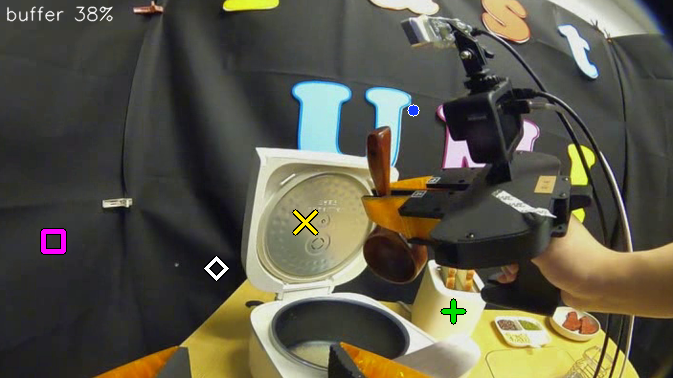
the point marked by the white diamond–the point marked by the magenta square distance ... 48.1 centimeters
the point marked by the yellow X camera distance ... 43.7 centimeters
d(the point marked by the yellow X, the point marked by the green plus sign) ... 35.8 centimeters
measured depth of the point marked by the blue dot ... 82.2 centimeters
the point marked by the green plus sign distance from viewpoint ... 52.2 centimeters
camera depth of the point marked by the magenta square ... 47.6 centimeters
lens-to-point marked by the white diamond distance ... 82.3 centimeters
